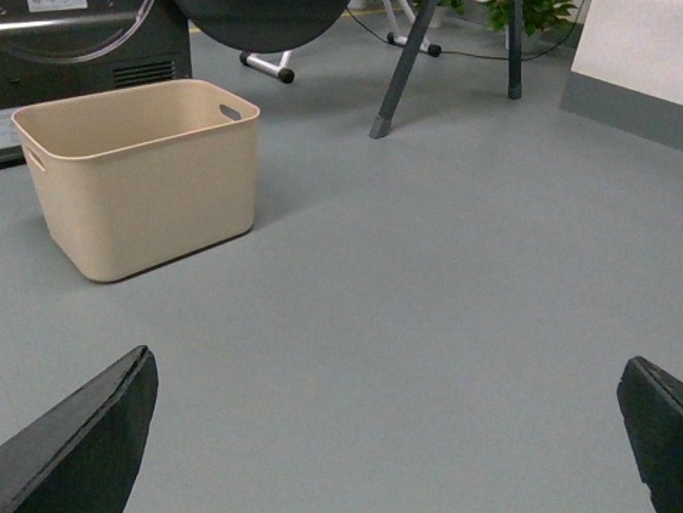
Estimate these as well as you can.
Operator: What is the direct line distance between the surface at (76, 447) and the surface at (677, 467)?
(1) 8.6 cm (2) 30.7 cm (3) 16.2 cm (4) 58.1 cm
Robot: (1)
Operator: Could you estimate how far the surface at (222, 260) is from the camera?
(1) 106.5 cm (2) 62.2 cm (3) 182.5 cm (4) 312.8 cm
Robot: (1)
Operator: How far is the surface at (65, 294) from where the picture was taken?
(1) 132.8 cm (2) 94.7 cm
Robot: (2)
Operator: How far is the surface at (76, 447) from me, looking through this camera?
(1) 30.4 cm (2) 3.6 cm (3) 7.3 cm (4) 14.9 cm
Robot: (3)
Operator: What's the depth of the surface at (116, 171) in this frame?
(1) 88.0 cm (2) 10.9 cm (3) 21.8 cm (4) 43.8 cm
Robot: (1)
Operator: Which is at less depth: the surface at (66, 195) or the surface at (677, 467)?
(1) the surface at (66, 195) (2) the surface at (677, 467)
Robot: (2)
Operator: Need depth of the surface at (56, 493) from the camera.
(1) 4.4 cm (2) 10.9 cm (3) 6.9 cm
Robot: (3)
